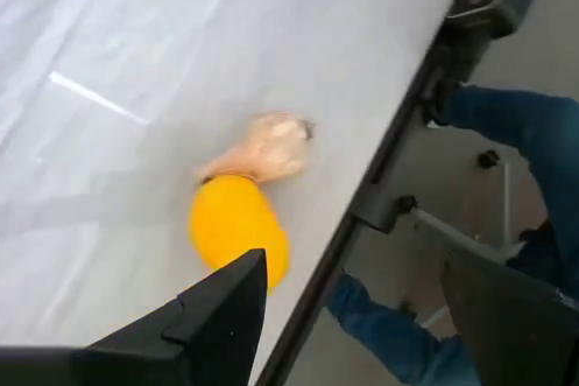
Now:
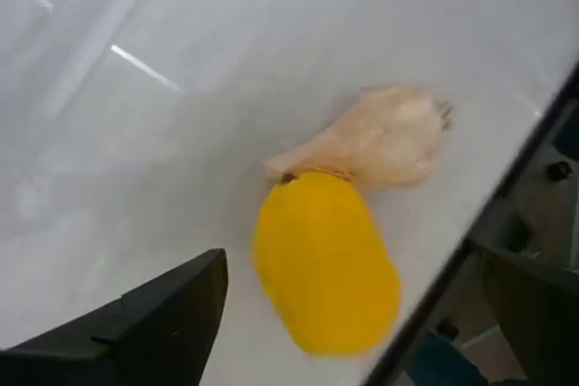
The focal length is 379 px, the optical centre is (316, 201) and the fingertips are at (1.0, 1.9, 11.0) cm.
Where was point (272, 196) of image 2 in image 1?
[197, 193]
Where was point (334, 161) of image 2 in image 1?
[239, 165]
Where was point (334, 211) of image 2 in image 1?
[238, 199]
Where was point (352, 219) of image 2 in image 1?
[252, 203]
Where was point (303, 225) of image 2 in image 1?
[218, 209]
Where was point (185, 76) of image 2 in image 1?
[134, 111]
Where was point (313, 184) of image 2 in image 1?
[223, 183]
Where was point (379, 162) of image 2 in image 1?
[265, 164]
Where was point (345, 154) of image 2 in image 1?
[245, 160]
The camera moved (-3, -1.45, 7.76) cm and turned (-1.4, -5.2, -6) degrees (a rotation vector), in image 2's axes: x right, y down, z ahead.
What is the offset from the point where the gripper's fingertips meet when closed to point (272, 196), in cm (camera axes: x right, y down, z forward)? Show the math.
Same point in image 1: (197, 193)
Lens distortion: small
With the camera's turn undone = (197, 193) rotated by (1.4, 5.2, 6) degrees = (236, 174)
Shift in x = 236 - 272 = -36 px
Pixels from centre = 236 - 316 = -80 px
Depth = (focal length * move right - pixels from centre * move ahead) / shift = (379 * (-3) - (-80) * 7.76) / (-36) = (-1137 - (-620.8)) / (-36) = -516.2 / (-36) = 14.3 cm
Right of the camera = (x - centre x) * depth / focal length = (272 - 316) * 14.3 / 379 = -1.7 cm
Down from the camera = (y - centre y) * depth / focal length = (196 - 201) * 14.3 / 379 = -0.2 cm
From the fingertips = (right, down, depth) - fingertips = (-1.7, -0.2, 14.3) - (1.0, 1.9, 11.0) = (-2.7, -2.1, 3.3) cm
Would closing now pinch that exact spot? no
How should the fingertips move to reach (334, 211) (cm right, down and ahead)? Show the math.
Same point in image 1: (238, 199)
Lens distortion: small
With the camera's turn undone = (238, 199) rotated by (1.4, 5.2, 6) degrees = (274, 184)
Shift in x = 274 - 334 = -60 px
Pixels from centre = 274 - 316 = -42 px
Depth = (focal length * move right - pixels from centre * move ahead) / shift = (379 * (-3) - (-42) * 7.76) / (-60) = (-1137 - (-325.92)) / (-60) = -811.08 / (-60) = 13.5 cm
Right of the camera = (x - centre x) * depth / focal length = (334 - 316) * 13.5 / 379 = 0.6 cm
Down from the camera = (y - centre y) * depth / focal length = (211 - 201) * 13.5 / 379 = 0.4 cm
From the fingertips = (right, down, depth) - fingertips = (0.6, 0.4, 13.5) - (1.0, 1.9, 11.0) = (-0.4, -1.5, 2.5) cm
Would closing now pinch that exact spot? no
